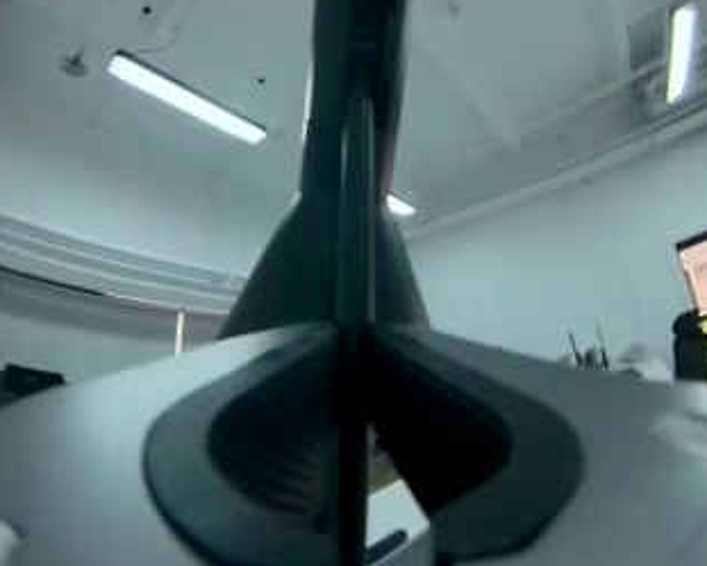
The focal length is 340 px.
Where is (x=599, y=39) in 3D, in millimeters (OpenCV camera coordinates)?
(2292, -1986, 2169)

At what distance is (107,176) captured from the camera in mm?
2622

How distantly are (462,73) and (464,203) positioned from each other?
2.11 metres

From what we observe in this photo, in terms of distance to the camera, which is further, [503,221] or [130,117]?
[503,221]

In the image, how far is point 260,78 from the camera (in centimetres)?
243.5

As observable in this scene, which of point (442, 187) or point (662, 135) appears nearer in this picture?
point (662, 135)

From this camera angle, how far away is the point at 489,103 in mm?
2867

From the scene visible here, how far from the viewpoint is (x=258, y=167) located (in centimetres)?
360.5

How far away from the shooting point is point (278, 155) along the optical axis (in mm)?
3470

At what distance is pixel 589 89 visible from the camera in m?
2.81

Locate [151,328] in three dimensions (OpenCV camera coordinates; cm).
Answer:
(-191.0, 53.0, 314.0)

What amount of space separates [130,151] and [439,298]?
13.080 feet

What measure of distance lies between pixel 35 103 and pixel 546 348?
18.537 ft

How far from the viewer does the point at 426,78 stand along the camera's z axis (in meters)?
2.60

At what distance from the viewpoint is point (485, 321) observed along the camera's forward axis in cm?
415.9

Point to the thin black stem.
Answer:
(353,273)

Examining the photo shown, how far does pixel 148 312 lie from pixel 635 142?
5.24 metres
